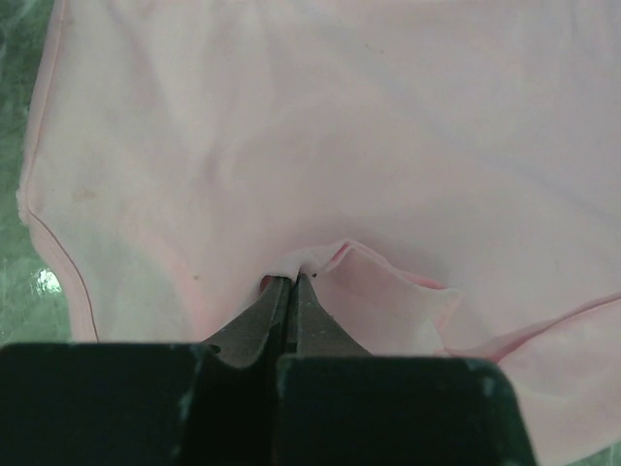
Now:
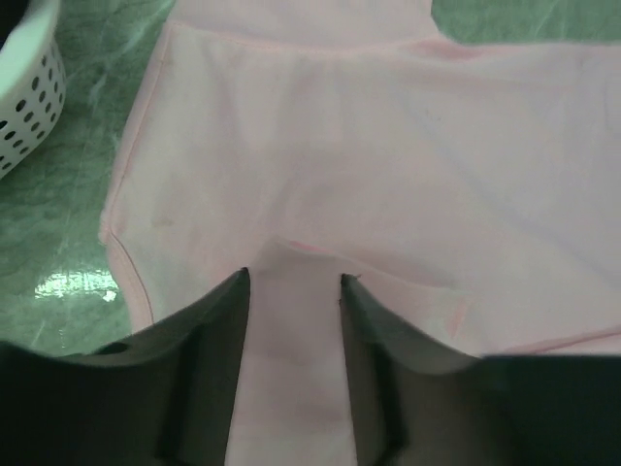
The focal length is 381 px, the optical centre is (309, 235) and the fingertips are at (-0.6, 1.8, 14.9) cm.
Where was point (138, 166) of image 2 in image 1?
[50, 138]
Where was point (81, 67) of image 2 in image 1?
out of view
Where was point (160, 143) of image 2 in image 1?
[74, 112]
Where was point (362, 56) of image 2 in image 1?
out of view
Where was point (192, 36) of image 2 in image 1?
out of view
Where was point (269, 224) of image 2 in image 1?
[202, 186]
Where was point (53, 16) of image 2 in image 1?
out of view
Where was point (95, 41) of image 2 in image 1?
out of view
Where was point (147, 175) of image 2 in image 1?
[63, 148]
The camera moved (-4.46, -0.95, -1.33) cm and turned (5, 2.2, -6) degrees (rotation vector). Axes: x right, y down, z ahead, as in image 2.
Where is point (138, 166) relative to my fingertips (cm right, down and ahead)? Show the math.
In image 1: (50, 138)
Lens distortion: small
With the camera's turn undone = (50, 138) rotated by (-5, -2.2, 6) degrees = (44, 143)
Parallax in x = 44 − 138 = -94 px
Pixels from centre = 44 − 309 = -265 px
Depth = (focal length × move right − pixels from centre × move ahead) / parallax = (381 × (-4.46) − (-265) × (-1.33)) / (-94) = (-1699.26 − 352.45) / (-94) = -2051.71 / (-94) = 21.8 cm
Right of the camera = (x − centre x) × depth / focal length = (138 − 309) × 21.8 / 381 = -9.8 cm
Down from the camera = (y − centre y) × depth / focal length = (166 − 235) × 21.8 / 381 = -3.9 cm
From the fingertips = (right, down, depth) − fingertips = (-9.8, -3.9, 21.8) − (-0.6, 1.8, 14.9) = (-9.2, -5.7, 6.9) cm
Is that point where the fingertips would close? no
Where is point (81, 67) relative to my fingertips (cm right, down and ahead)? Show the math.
In image 1: out of view, so can't triangulate
Depth ≈ 22.0 cm
Right of the camera ≈ -13.4 cm
Down from the camera ≈ -9.8 cm
From the fingertips = (right, down, depth) − fingertips = (-13.4, -9.8, 22.0) − (-0.6, 1.8, 14.9) = (-12.8, -11.6, 7.1) cm
Is that point where the fingertips would close? no
